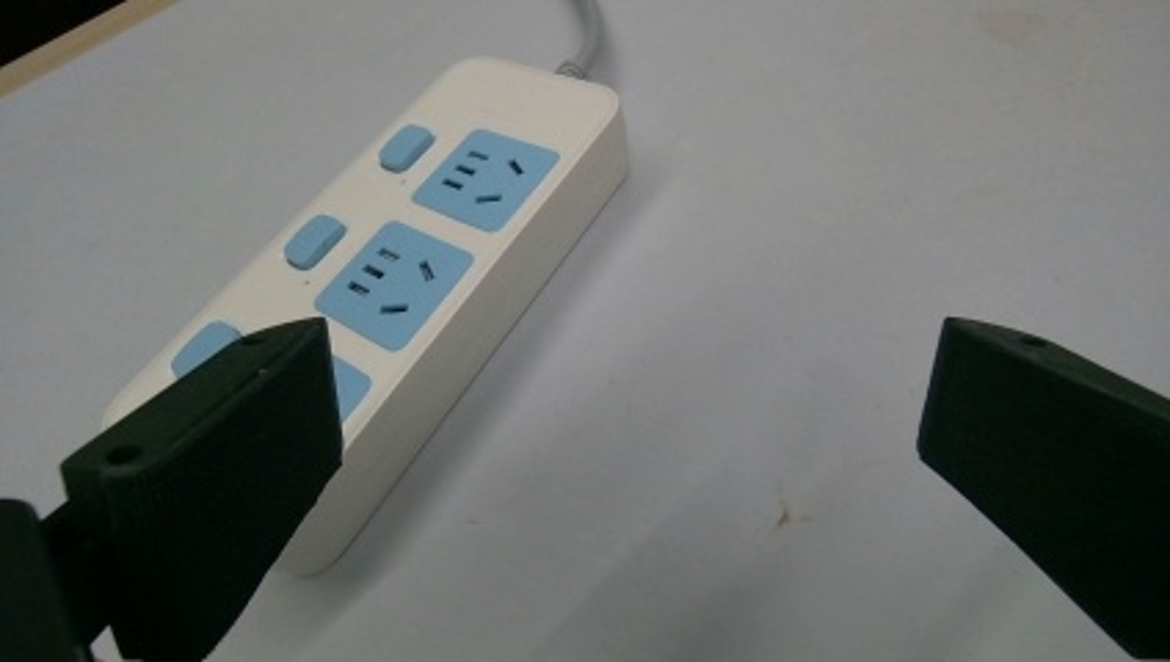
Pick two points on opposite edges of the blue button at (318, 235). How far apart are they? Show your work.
Actual span: about 1.8 cm
Edge pixels: (291, 263), (335, 218)
Span in the image = sqrt((335 - 291)^2 + (263 - 218)^2) = 63 px
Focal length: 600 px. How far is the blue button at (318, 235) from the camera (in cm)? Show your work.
Depth = focal length * actual span / span in the image = 600 * 1.8 / 63 = 17.1 cm
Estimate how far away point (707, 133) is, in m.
0.212
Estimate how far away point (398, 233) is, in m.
0.170
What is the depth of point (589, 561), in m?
0.144
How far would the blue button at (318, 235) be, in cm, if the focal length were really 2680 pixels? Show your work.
Depth = focal length * actual span / span in the image = 2680 * 1.8 / 63 = 76.6 cm
